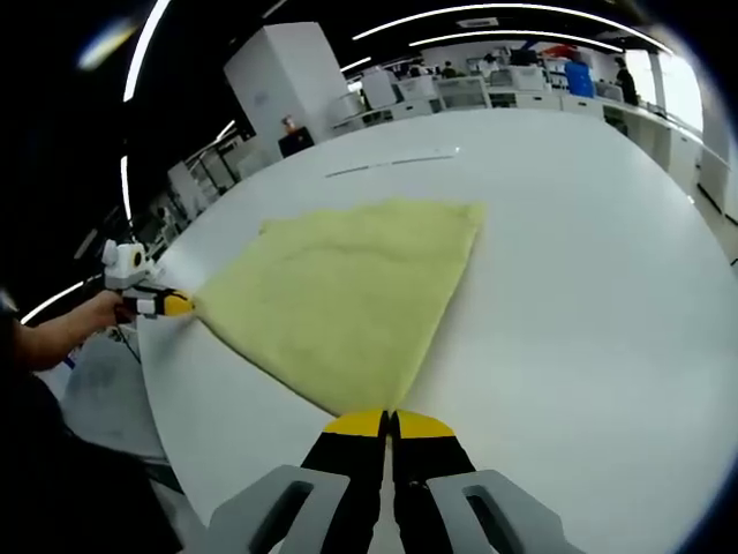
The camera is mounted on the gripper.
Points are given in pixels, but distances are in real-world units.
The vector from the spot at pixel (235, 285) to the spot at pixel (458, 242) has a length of 11.0 in.
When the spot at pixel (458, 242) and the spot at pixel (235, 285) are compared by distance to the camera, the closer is the spot at pixel (458, 242).
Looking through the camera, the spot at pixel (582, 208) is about 6.6 in away.
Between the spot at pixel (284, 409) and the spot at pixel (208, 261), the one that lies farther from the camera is the spot at pixel (208, 261).
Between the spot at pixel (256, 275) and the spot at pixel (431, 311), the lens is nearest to the spot at pixel (431, 311).
